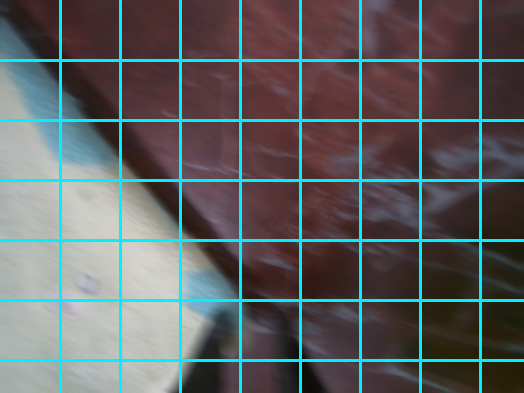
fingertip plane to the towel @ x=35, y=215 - 30 mm.
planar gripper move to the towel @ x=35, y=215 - Left 96 mm, then up 30 mm.
